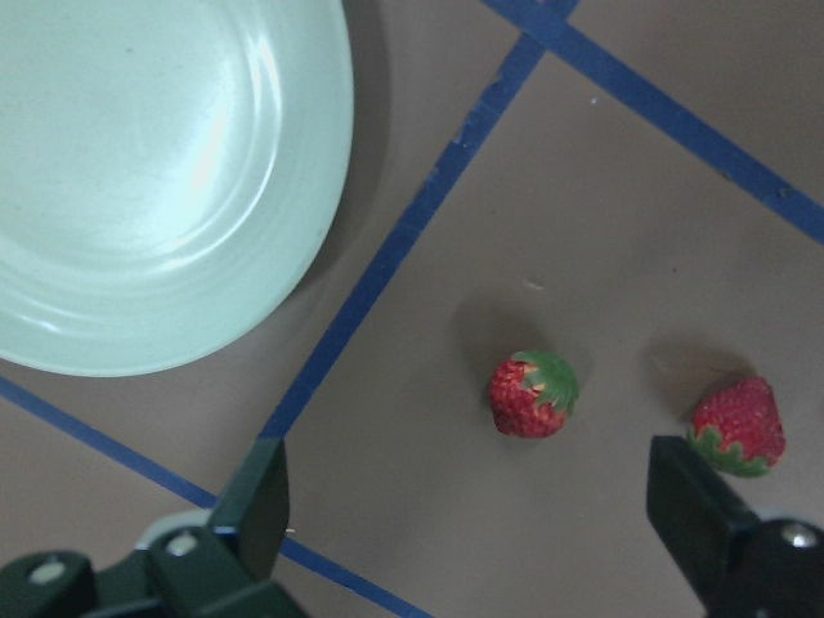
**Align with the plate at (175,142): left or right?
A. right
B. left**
B

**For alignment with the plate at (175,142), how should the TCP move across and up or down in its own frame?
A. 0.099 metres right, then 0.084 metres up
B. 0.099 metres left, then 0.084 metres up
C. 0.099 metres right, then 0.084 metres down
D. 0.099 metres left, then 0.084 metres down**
B

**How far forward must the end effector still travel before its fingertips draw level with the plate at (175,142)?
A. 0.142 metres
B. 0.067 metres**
B

